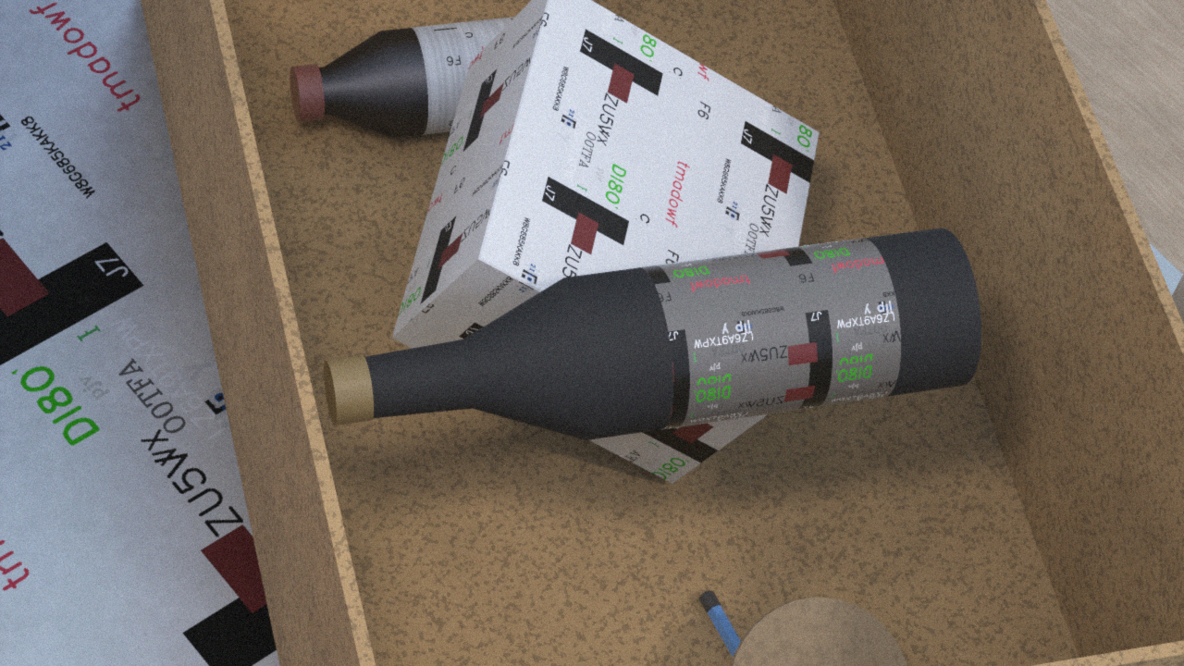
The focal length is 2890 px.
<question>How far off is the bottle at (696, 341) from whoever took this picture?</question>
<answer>131cm</answer>
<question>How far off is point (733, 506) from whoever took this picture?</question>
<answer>147cm</answer>
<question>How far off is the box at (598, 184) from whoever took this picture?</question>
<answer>141cm</answer>
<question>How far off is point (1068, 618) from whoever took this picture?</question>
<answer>146cm</answer>
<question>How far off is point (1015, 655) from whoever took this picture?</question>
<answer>144cm</answer>
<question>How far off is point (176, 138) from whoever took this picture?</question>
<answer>153cm</answer>
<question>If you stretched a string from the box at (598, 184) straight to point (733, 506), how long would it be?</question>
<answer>18cm</answer>
